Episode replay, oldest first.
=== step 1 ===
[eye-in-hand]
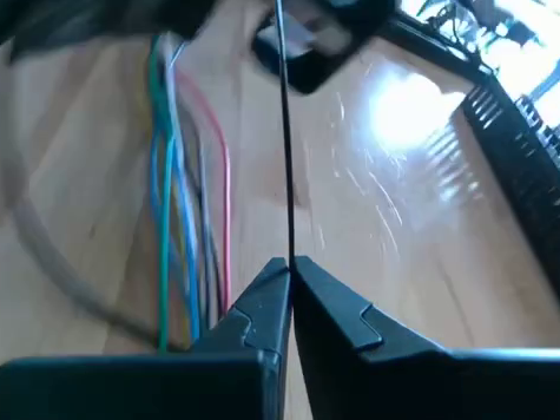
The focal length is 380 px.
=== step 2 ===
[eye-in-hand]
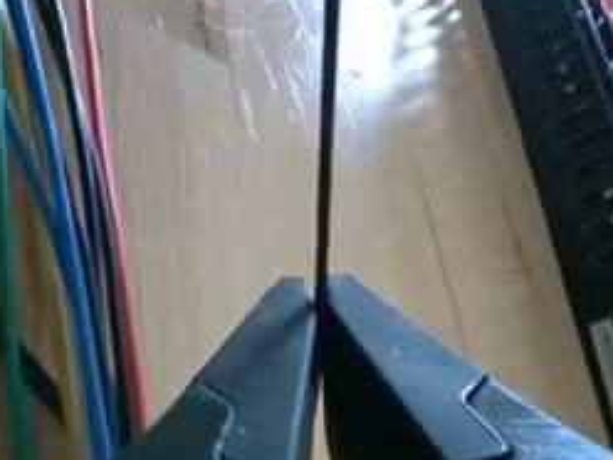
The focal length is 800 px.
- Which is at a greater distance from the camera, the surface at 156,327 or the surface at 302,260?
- The surface at 302,260 lies farther out.
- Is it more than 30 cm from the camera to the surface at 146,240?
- nope
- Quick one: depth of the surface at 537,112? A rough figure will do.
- I'd say 38 cm.
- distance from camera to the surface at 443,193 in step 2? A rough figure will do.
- 29 cm or so.
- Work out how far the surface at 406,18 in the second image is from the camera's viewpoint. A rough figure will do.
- 34 cm or so.
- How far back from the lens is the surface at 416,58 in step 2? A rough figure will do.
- The depth is 32 cm.
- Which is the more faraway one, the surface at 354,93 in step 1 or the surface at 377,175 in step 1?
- the surface at 354,93 in step 1
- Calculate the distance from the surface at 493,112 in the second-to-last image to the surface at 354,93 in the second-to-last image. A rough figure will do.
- It's about 17 cm.
